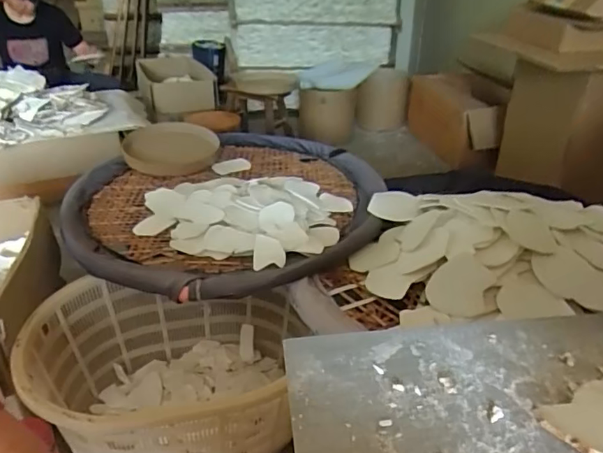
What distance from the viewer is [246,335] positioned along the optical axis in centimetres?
123.8

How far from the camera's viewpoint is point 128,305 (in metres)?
1.176

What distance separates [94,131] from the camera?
216.4 cm

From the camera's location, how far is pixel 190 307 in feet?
4.054

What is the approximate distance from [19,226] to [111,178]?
1.085ft

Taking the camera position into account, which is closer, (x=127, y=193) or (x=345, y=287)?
(x=345, y=287)

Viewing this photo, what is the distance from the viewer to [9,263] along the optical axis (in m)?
1.278

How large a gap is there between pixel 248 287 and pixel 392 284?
0.967 feet

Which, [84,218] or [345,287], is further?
[84,218]

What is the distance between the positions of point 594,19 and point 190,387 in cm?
143.3

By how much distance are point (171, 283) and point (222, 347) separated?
31.1 centimetres

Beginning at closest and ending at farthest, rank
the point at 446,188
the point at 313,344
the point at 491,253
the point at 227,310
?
the point at 313,344
the point at 491,253
the point at 227,310
the point at 446,188

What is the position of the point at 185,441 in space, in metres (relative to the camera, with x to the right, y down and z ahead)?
(-0.210, 0.387, 0.891)

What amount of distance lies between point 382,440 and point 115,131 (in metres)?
2.054

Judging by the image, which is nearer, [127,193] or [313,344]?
[313,344]

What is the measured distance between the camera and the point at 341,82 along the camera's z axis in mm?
2690

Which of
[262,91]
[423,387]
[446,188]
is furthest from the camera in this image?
[262,91]

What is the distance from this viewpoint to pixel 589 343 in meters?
0.520

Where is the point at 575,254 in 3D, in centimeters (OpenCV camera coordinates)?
(54.7, 5.6, 100.6)

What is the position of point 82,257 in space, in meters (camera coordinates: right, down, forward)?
(-0.498, 0.070, 1.112)

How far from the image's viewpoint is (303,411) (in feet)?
1.489

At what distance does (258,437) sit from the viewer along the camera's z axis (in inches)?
37.96

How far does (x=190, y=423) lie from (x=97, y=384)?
1.478ft
